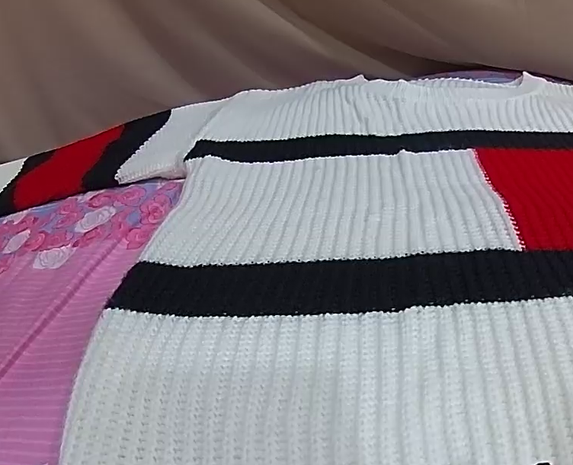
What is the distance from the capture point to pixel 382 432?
14.3 cm

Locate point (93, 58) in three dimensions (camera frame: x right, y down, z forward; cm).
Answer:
(-25.5, -24.3, 56.1)

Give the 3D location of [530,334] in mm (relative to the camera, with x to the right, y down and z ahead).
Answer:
(98, 37, 166)

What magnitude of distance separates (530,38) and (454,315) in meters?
0.408

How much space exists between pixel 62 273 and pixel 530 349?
0.909 feet

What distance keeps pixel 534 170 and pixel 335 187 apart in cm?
13.6

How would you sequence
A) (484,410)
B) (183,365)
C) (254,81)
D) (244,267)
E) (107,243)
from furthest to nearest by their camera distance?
(254,81) > (107,243) > (244,267) > (183,365) > (484,410)

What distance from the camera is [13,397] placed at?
0.192 metres

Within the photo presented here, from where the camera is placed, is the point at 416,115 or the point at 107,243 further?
the point at 416,115

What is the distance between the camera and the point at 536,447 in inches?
4.84

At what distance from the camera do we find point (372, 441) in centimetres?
14.0

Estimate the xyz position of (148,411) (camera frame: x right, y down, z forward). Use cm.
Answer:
(-5.4, 6.6, 16.6)

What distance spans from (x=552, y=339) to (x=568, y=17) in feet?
1.372

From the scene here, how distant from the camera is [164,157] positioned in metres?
0.397

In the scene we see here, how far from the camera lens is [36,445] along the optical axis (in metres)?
0.163

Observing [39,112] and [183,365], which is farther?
[39,112]

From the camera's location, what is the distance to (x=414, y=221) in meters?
0.254

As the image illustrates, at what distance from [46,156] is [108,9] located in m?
0.200

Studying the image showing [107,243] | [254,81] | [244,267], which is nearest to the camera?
[244,267]

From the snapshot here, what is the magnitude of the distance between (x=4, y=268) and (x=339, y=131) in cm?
28.7

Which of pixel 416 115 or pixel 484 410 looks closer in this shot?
pixel 484 410

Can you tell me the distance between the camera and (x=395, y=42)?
20.10 inches

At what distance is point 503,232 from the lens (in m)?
0.230
